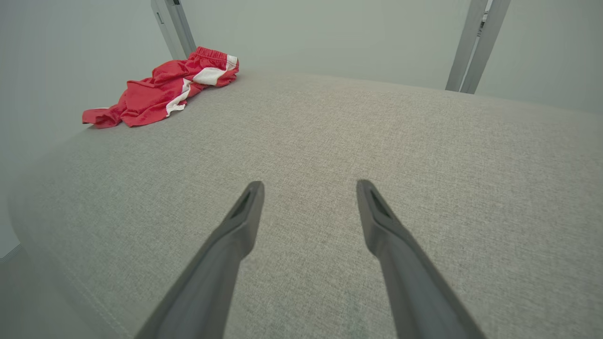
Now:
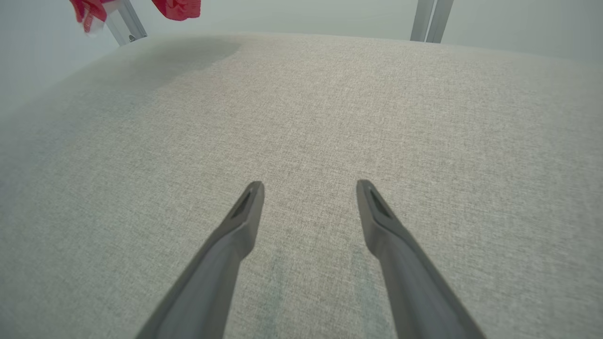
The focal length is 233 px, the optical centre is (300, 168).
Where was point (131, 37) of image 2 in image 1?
hidden
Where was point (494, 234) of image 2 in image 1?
[544, 272]
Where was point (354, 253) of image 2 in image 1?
hidden
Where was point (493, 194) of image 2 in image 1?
[541, 237]
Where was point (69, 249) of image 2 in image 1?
[161, 249]
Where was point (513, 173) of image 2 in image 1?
[558, 220]
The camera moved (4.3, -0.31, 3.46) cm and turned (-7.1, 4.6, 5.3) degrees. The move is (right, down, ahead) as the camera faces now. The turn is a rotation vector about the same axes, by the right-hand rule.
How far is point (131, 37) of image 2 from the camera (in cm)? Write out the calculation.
In image 1: hidden, so can't triangulate
Depth by eye: about 83.4 cm
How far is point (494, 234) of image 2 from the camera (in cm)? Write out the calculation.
In image 1: (544, 272)
Lens distortion: too large to triangulate
Depth by eye: about 13.6 cm
